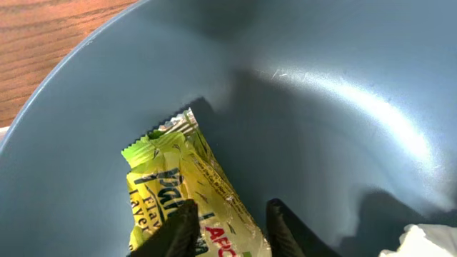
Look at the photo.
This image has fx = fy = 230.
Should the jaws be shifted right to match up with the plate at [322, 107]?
Yes

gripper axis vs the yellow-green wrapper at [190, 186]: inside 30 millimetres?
Yes

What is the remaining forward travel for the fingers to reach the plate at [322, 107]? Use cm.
2.7 centimetres

